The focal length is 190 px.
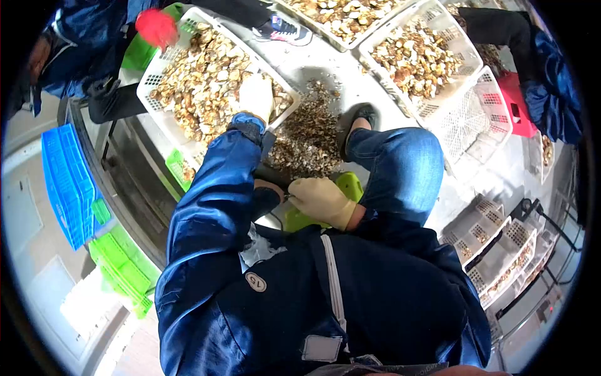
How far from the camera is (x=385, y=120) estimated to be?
67.4 centimetres

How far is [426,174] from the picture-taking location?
0.864 feet

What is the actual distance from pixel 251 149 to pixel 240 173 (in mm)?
52

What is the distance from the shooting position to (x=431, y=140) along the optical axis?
0.842 feet

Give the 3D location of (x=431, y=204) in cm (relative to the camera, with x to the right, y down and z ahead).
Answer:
(25.4, 4.4, 29.4)

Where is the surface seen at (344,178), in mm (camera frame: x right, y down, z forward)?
(198, -12, 767)

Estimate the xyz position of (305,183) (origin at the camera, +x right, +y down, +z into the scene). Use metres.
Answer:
(0.019, 0.004, 0.372)

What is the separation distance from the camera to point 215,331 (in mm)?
132

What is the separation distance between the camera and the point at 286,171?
32.53 inches

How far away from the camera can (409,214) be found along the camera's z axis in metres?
0.310

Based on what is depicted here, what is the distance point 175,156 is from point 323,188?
81.9 centimetres

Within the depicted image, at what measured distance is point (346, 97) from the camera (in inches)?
26.85

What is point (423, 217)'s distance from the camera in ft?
1.024

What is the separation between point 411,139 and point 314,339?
1.016 feet

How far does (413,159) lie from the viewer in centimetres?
26.9

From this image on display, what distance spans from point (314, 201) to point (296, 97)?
0.238 meters
